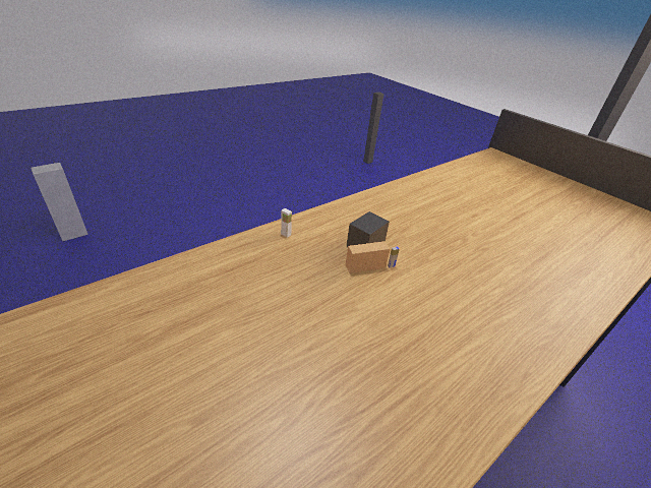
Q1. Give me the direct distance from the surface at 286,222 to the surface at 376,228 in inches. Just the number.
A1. 8.9

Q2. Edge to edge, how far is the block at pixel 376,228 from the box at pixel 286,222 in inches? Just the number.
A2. 5.8

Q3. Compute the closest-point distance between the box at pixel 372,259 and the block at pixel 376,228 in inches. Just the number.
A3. 0.7

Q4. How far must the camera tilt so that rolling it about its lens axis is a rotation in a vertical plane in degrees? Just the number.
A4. 37

